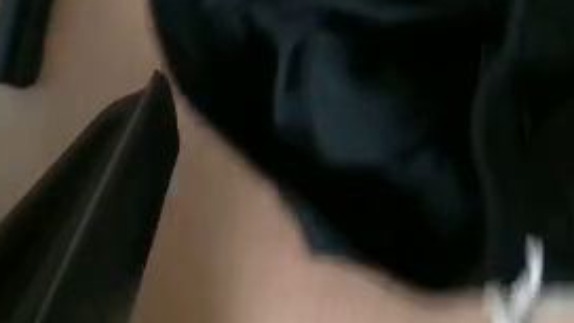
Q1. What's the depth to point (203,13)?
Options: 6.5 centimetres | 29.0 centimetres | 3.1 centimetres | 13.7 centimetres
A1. 29.0 centimetres

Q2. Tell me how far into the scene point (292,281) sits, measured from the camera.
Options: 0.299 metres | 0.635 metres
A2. 0.635 metres

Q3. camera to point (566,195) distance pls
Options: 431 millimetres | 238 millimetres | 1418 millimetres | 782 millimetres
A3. 238 millimetres

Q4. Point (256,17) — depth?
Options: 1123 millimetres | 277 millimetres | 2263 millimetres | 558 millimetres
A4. 277 millimetres

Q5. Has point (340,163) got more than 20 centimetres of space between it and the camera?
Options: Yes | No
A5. Yes

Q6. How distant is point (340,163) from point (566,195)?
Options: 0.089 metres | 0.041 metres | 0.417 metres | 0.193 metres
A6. 0.089 metres

